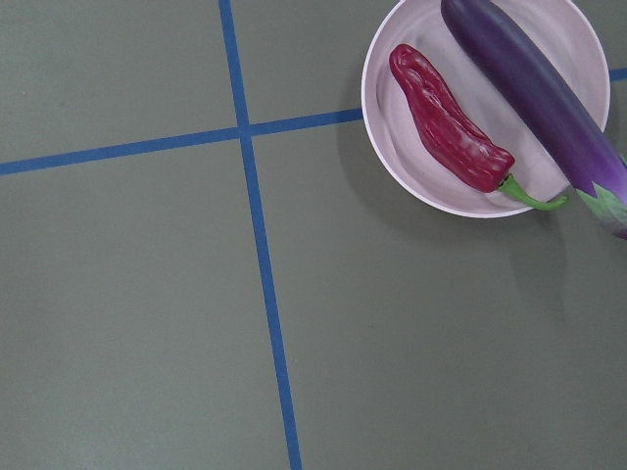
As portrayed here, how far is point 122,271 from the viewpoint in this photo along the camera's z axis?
0.398 m

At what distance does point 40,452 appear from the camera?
402mm

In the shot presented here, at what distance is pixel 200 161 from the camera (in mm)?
395

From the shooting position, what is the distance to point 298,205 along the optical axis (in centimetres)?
39.5

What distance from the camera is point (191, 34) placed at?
391mm

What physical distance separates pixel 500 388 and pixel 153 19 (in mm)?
440

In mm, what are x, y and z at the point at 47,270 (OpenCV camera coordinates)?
(-233, 30, 398)

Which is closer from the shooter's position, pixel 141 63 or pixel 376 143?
pixel 376 143

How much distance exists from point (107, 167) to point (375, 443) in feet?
1.106

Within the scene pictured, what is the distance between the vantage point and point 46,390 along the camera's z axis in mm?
401

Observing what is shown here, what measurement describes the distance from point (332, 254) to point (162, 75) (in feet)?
0.700

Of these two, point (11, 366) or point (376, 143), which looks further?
point (11, 366)

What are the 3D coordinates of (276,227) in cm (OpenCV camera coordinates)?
(-3.2, -0.8, 39.6)

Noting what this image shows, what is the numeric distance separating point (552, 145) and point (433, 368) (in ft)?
0.682

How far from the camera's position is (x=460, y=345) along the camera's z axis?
0.398m

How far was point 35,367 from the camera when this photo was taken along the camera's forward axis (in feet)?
1.315

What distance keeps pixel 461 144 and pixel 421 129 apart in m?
0.034

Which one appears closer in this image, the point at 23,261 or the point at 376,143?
the point at 376,143

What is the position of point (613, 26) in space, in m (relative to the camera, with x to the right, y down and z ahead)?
(0.259, -0.181, 0.389)

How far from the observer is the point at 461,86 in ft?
1.264

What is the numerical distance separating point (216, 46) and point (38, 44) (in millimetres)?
155
